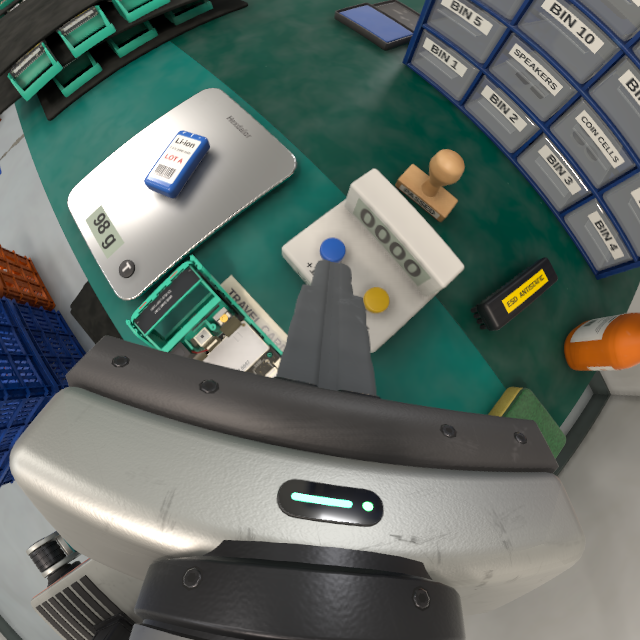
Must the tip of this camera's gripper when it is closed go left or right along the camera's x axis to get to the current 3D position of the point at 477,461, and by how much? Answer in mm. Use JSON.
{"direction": "right", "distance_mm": 30}

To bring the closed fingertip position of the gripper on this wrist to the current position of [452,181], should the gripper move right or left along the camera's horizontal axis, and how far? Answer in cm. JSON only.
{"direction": "right", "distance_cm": 11.2}

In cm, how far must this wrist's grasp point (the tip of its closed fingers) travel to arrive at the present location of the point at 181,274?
12.1

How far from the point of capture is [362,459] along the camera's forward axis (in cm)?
6.5

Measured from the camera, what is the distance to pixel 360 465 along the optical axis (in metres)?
0.06

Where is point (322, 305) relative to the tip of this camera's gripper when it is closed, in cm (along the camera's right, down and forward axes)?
(-0.5, 1.9, -6.4)

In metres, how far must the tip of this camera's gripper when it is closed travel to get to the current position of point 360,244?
0.09

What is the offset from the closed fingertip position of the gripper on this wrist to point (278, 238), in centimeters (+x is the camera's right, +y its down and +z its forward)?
(-4.6, -5.2, 10.0)

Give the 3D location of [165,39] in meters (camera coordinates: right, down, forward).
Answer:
(-0.229, -0.416, 0.328)

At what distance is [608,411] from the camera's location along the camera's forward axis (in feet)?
3.16

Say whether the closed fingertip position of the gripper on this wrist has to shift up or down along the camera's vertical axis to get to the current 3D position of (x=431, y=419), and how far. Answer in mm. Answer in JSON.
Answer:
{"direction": "down", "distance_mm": 50}

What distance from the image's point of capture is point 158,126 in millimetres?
295

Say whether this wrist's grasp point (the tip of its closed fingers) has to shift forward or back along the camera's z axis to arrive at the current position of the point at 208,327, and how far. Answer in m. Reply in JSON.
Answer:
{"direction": "forward", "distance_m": 0.058}

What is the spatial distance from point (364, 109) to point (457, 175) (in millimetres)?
161

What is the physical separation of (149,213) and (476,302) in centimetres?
34.0

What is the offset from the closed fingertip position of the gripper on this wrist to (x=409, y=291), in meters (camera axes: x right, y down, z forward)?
(0.071, 0.001, 0.074)

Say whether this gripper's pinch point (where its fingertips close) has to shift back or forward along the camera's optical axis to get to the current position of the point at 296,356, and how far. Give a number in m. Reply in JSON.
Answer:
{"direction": "back", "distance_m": 0.099}

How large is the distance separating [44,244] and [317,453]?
151.6 centimetres

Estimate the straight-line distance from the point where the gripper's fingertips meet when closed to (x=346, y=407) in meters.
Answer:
0.14

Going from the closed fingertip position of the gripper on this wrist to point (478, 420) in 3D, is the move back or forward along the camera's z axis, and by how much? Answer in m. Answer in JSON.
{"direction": "back", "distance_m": 0.127}
